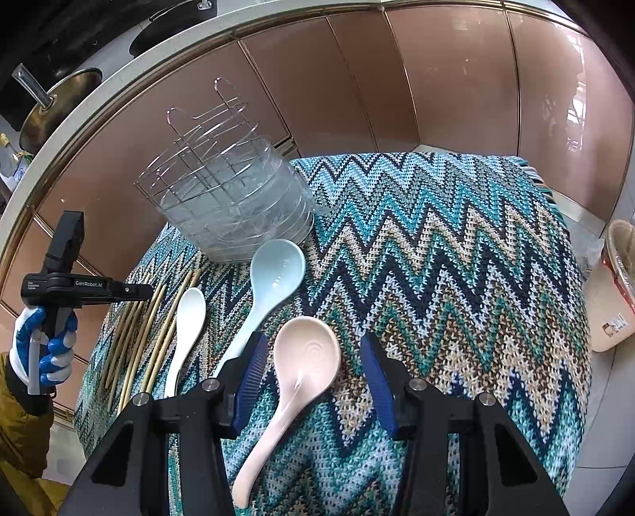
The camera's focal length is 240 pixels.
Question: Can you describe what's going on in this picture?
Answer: A gripper is held over a patterned cloth with spoons, thin wooden sticks and a wire basket on it, while a gloved hand holds a black tool at the left.

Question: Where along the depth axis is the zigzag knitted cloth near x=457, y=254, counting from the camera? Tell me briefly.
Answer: It's 16.5 centimetres away.

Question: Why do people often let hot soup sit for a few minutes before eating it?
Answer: It gives the soup time to cool so that it doesn't burn their mouth.

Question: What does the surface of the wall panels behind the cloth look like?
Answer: They are smooth, shiny and brownish-pink, with light reflecting off them.

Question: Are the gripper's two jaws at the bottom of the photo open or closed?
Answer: They are open, with a wide gap between them.

